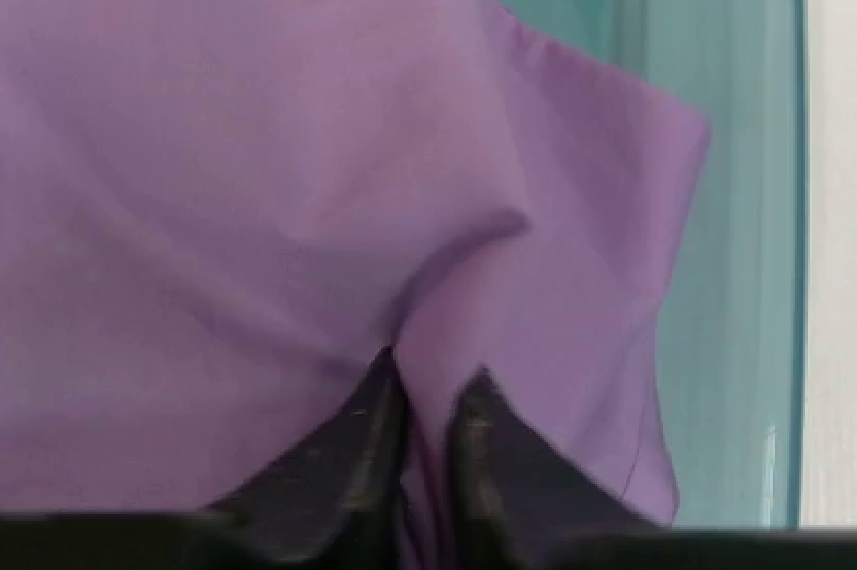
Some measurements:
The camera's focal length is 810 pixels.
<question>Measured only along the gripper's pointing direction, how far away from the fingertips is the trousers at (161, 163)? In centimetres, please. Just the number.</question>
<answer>5</answer>
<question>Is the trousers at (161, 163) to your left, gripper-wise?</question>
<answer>Yes</answer>
